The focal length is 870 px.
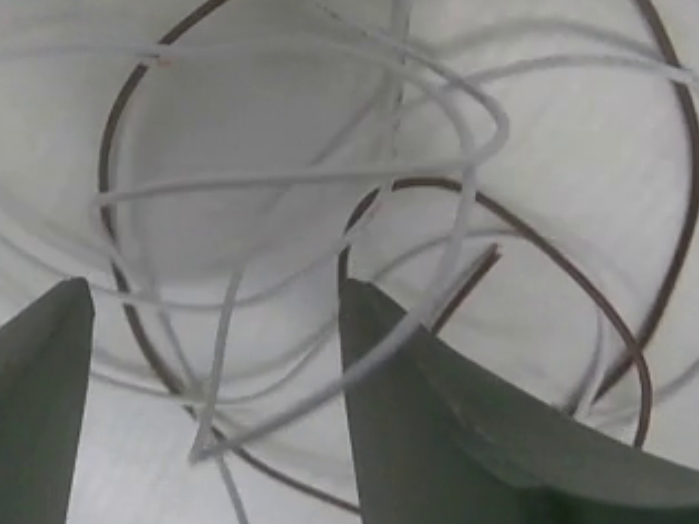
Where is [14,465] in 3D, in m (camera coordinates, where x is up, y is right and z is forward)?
(-0.024, -0.038, 0.096)

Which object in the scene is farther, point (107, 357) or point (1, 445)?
point (107, 357)

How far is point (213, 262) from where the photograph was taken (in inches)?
6.76

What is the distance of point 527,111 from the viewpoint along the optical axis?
164 millimetres

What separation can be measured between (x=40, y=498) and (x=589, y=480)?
0.230 feet

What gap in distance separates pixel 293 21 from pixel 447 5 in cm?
2.8

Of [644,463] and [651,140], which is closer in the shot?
[644,463]

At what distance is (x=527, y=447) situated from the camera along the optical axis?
0.085 metres

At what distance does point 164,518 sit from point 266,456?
29 mm

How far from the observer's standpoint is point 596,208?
0.172 metres

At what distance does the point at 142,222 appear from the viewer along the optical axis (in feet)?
0.549

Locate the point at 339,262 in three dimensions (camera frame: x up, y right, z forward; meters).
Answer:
(0.000, -0.002, 0.173)

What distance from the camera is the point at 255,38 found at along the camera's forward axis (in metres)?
0.155

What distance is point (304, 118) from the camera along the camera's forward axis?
0.162 metres

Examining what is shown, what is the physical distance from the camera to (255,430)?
0.187 m

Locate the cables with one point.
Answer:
[282,184]

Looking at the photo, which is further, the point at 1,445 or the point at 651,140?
the point at 651,140

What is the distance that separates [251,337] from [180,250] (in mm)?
24
